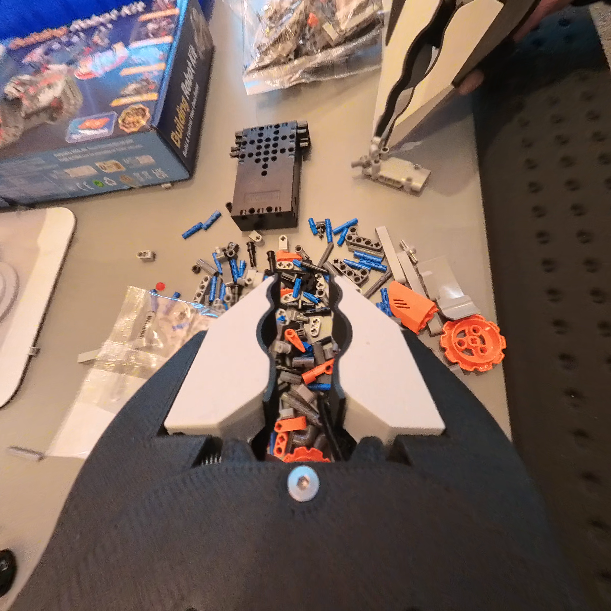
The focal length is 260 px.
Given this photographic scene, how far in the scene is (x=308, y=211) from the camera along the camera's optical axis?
0.246m

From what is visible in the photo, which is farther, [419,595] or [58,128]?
[58,128]

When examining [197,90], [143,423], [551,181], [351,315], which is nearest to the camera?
[143,423]

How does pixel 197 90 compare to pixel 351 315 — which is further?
pixel 197 90

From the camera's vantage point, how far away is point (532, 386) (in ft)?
0.523

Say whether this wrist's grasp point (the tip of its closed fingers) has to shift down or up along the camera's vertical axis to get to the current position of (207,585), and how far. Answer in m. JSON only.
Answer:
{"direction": "down", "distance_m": 0.057}

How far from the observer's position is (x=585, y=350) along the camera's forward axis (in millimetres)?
156

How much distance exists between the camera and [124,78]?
0.849ft

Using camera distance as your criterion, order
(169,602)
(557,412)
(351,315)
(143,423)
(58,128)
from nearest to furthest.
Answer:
(169,602)
(143,423)
(351,315)
(557,412)
(58,128)

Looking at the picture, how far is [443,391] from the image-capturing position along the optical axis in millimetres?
72

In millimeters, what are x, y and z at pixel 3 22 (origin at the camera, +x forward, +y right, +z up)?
(333, -393, 368)

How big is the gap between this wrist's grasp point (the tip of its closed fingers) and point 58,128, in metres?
0.311

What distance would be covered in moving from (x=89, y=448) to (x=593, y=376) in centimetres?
36.5

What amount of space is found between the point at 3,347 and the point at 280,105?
38.9 centimetres

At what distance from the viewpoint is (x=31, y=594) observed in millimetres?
40

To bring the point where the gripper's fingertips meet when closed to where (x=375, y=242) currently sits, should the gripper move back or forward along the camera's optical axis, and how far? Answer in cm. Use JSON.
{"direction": "forward", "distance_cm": 6.4}

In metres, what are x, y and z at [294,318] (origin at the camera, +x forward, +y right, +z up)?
(0.209, -0.009, -0.011)

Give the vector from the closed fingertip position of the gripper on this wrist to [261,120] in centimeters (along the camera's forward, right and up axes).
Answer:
(14.0, -5.0, 19.5)

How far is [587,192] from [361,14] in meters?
0.263

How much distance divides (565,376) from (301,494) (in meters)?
0.187

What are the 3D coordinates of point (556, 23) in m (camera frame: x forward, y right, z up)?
(0.231, 0.226, 0.254)

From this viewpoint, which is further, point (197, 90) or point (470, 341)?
point (197, 90)

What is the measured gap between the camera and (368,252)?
8.63 inches

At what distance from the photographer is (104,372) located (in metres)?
0.232

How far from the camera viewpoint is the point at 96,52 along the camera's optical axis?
283 mm

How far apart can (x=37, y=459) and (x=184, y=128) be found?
13.23 inches

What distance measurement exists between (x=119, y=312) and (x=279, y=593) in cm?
28.0
